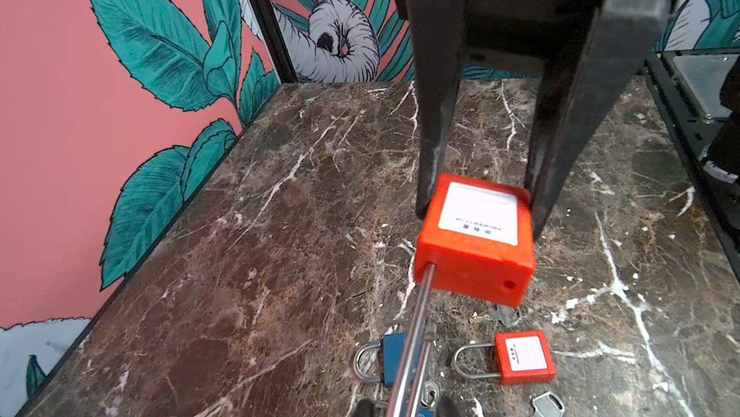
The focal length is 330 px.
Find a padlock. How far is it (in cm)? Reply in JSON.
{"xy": [522, 350], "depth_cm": 29.9}
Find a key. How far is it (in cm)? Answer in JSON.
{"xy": [548, 404], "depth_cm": 28.6}
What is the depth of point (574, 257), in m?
0.374
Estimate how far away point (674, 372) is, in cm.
29.0
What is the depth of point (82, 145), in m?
0.417
